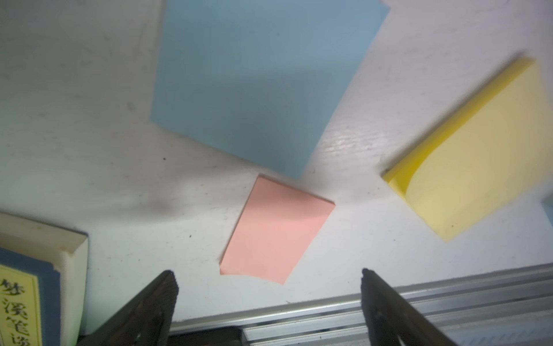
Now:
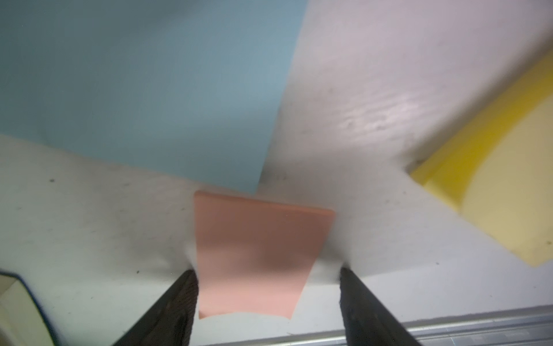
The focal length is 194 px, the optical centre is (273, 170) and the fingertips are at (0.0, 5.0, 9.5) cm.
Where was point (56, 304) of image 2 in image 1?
[102, 266]
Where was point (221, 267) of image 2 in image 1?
[250, 234]
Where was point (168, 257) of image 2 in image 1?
[217, 225]
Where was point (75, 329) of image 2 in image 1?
[103, 295]
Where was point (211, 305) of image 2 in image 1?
[230, 266]
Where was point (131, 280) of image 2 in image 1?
[181, 244]
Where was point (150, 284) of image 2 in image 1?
[195, 248]
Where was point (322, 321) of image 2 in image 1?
[314, 290]
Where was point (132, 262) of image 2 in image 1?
[191, 226]
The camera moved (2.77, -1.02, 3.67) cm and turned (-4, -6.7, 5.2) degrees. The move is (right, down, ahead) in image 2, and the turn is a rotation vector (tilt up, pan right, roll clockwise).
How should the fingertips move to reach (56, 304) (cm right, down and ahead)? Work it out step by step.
In image 1: (102, 266)
Lens distortion: small
With the camera's turn undone = (102, 266) rotated by (4, 6.7, -5.2) degrees = (151, 255)
Parallax in x = 151 - 56 = 95 px
Pixels from centre = 151 - 273 = -122 px
Depth = (focal length * move right - pixels from centre * move ahead) / parallax = (194 * 2.77 - (-122) * 3.67) / 95 = (537.38 - (-447.74)) / 95 = 985.12 / 95 = 10.4 cm
Right of the camera ≈ -11.7 cm
Down from the camera ≈ 6.8 cm
From the fingertips = (right, down, depth) - fingertips = (-11.7, 6.8, 10.4) - (0.0, 5.0, 9.5) = (-11.7, 1.8, 0.9) cm
If I closed now, would that point be between the fingertips? no
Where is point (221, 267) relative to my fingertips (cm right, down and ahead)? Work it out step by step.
In image 1: (250, 234)
Lens distortion: small
With the camera's turn undone = (250, 234) rotated by (4, 6.7, -5.2) degrees = (278, 220)
Parallax in x = 278 - 221 = 57 px
Pixels from centre = 278 - 273 = 5 px
Depth = (focal length * move right - pixels from centre * move ahead) / parallax = (194 * 2.77 - 5 * 3.67) / 57 = (537.38 - 18.35) / 57 = 519.03 / 57 = 9.1 cm
Right of the camera ≈ -2.4 cm
Down from the camera ≈ 4.3 cm
From the fingertips = (right, down, depth) - fingertips = (-2.4, 4.3, 9.1) - (0.0, 5.0, 9.5) = (-2.4, -0.7, -0.4) cm
If I closed now, would that point be between the fingertips? maybe
